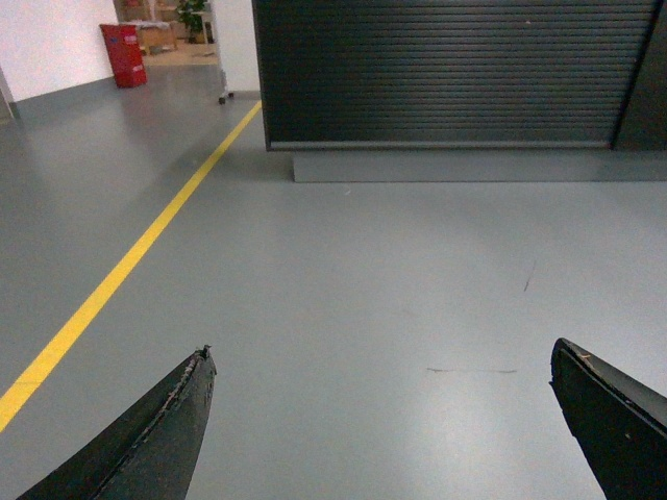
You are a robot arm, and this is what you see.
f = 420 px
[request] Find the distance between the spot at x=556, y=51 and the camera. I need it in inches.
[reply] 57.6 in
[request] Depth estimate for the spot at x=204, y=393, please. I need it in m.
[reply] 0.095 m
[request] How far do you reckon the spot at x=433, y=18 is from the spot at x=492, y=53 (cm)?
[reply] 24.6 cm
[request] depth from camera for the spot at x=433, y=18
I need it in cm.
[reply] 141.3 cm
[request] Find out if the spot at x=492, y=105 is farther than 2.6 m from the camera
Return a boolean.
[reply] false
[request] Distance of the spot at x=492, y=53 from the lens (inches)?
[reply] 57.7 in
